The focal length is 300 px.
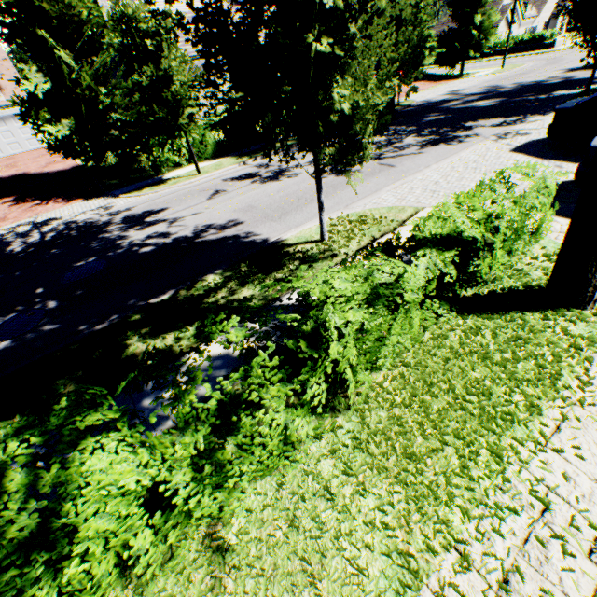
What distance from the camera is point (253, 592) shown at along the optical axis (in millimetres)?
2535

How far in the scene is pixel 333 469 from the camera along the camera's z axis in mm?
3199

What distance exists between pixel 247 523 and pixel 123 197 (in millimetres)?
14931

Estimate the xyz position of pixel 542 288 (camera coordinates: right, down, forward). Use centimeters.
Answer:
(388, -16, 475)

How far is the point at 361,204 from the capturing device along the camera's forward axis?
8.66m

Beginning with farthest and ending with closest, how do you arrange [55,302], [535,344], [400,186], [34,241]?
[34,241], [400,186], [55,302], [535,344]

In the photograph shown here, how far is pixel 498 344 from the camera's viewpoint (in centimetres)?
405

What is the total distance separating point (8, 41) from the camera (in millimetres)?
12414

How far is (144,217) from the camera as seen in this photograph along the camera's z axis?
1110 centimetres

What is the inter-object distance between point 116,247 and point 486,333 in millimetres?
9935

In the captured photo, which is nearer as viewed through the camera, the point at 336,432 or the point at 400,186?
the point at 336,432

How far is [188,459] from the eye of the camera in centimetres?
243

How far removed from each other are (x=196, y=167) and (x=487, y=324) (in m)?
14.4

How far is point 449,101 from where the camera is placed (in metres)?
19.7

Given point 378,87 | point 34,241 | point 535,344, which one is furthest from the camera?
point 34,241

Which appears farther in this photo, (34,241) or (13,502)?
(34,241)

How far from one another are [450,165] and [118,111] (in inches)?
663

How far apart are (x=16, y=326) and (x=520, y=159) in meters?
14.3

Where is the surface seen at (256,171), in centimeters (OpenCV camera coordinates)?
(-197, -591, 1384)

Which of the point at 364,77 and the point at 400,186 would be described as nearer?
the point at 364,77

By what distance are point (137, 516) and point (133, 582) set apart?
100cm

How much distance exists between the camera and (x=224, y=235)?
8.64 meters

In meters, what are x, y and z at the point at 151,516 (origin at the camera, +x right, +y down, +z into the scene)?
(-1.54, 2.28, 3.12)
